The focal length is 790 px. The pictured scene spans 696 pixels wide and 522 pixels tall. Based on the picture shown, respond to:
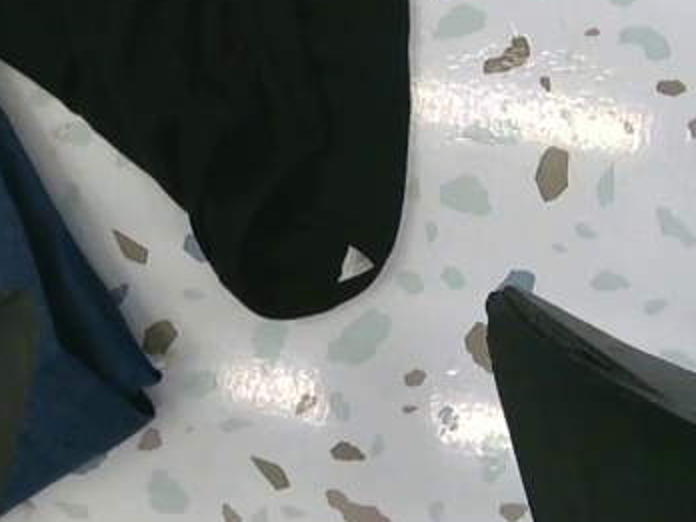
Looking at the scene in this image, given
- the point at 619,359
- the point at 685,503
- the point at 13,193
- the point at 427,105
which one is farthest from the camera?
the point at 427,105

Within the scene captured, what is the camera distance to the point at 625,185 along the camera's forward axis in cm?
30.7

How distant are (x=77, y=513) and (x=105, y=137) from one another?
155 millimetres

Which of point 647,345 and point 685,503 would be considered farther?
point 647,345

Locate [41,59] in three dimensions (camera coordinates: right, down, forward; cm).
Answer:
(-12.2, -8.0, 29.8)

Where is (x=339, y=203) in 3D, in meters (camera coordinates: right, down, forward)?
(-0.004, -0.022, 0.296)

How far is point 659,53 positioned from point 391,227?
0.12 metres

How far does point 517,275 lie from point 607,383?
0.689ft

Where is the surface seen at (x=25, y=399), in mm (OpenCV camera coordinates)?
(-59, 25, 139)

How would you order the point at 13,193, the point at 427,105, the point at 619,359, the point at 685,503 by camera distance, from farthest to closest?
the point at 427,105
the point at 13,193
the point at 619,359
the point at 685,503

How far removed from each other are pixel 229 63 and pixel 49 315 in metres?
0.11

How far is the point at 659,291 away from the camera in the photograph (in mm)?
311

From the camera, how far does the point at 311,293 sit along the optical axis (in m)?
0.30

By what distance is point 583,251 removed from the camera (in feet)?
1.02

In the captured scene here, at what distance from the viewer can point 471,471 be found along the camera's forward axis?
0.32 m

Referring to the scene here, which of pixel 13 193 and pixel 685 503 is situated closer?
pixel 685 503

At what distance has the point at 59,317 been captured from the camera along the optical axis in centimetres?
28.5

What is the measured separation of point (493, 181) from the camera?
0.31 metres

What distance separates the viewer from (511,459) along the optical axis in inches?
12.49

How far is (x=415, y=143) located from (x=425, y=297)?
0.196ft

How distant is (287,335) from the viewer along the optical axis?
0.31 meters

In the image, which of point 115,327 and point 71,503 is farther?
point 71,503

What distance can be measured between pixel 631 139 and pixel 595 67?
0.100ft
